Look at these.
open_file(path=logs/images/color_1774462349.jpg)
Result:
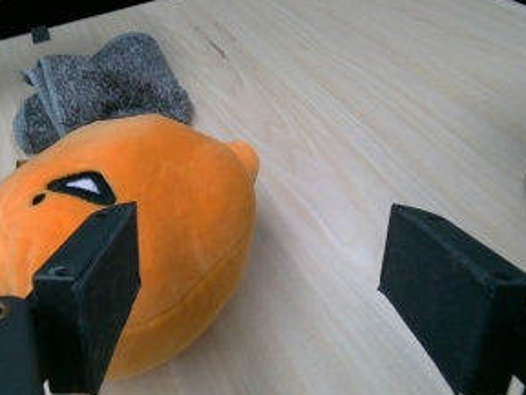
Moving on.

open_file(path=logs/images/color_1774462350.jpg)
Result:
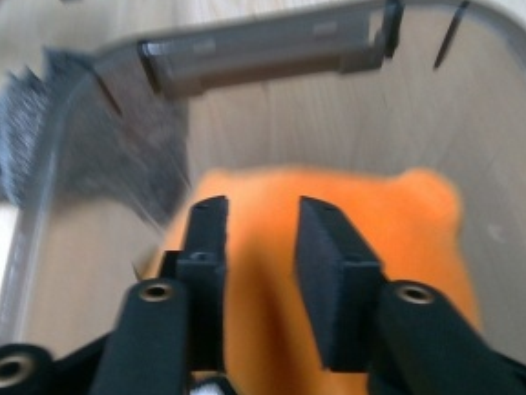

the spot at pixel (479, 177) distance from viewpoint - 25.6cm
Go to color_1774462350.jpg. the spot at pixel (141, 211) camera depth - 25.5cm
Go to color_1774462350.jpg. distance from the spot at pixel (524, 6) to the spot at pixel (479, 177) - 16.3cm
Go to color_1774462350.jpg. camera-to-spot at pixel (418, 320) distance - 6.4cm
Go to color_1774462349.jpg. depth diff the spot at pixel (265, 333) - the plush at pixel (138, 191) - 6.3cm
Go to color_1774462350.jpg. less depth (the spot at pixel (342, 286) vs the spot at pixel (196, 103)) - The spot at pixel (342, 286)
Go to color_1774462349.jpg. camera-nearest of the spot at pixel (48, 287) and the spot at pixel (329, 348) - The spot at pixel (48, 287)
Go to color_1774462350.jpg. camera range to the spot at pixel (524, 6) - 32.3cm
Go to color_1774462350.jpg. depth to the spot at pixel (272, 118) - 29.0cm
